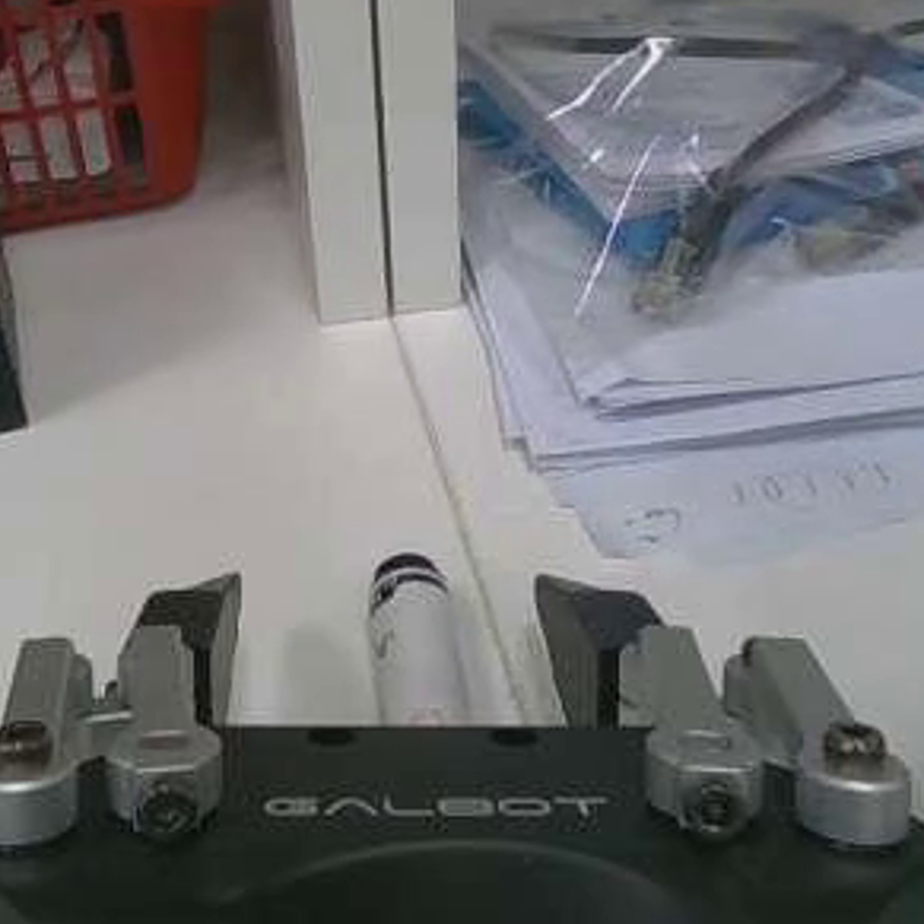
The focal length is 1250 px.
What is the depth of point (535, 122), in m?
0.342
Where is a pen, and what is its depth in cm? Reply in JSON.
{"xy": [414, 636], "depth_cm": 22.3}
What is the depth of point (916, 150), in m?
0.338
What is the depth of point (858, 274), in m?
0.313
